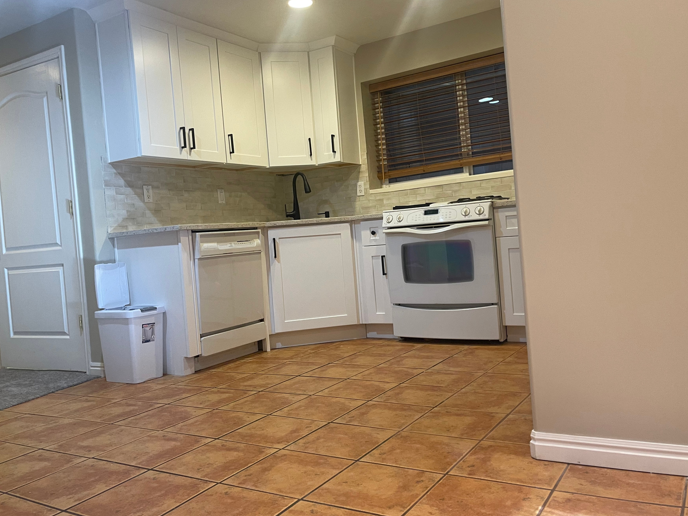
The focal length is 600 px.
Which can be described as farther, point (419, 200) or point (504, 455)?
point (419, 200)

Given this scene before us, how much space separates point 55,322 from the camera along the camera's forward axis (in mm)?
3730

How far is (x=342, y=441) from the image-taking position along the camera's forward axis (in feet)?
6.75

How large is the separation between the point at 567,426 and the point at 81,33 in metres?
3.34

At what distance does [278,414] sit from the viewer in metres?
2.45

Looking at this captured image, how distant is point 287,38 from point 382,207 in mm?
1404

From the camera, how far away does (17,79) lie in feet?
12.4

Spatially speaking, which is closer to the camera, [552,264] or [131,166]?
[552,264]

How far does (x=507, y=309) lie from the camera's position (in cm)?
353

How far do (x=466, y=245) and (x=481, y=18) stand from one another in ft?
5.45

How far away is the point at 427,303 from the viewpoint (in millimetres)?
3720

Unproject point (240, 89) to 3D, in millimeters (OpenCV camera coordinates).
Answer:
(-724, -1181, 4168)

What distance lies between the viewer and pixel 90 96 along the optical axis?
3.52 metres

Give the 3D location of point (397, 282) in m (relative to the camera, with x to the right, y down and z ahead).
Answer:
(0.34, 0.16, 3.83)

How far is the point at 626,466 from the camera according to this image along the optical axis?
5.32ft

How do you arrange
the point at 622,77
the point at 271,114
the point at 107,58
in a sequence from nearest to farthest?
1. the point at 622,77
2. the point at 107,58
3. the point at 271,114

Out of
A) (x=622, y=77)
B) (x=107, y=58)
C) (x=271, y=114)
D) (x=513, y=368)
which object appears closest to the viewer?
(x=622, y=77)

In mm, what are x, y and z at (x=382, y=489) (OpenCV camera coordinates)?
(105, 627, 1629)

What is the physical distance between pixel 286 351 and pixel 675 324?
265 cm

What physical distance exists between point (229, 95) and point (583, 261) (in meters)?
3.05

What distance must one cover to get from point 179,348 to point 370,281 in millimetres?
1321

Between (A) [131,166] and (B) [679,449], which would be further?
(A) [131,166]

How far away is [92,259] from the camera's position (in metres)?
3.53
